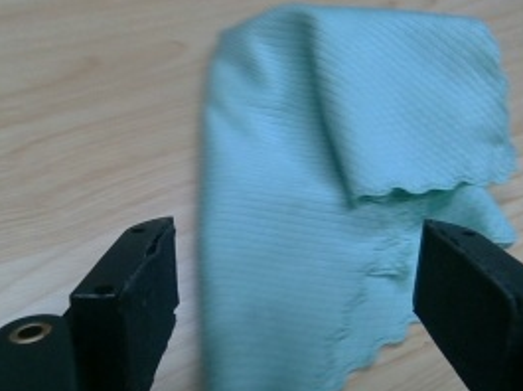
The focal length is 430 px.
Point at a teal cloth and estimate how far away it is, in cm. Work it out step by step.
Position in the image: (358, 137)
Edges: (200, 232), (512, 232)
Span in pixels = 512 - 200 = 312 px
Real span ≈ 12.1 cm
Depth = focal length × real span / span in pixels = 430 × 12.1 / 312 = 16.7 cm
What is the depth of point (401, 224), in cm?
16.7
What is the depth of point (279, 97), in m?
0.182
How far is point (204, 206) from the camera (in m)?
0.160
